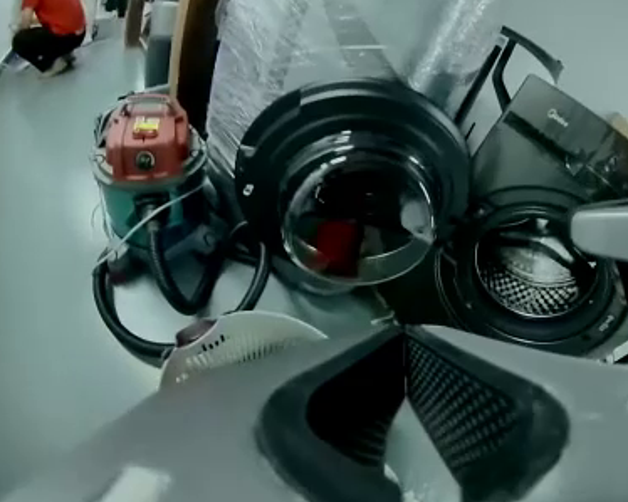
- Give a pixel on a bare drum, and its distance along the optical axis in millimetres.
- (534,267), 753 mm
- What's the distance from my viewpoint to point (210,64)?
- 850 mm
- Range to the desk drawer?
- not in frame
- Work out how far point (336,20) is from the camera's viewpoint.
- 363 mm
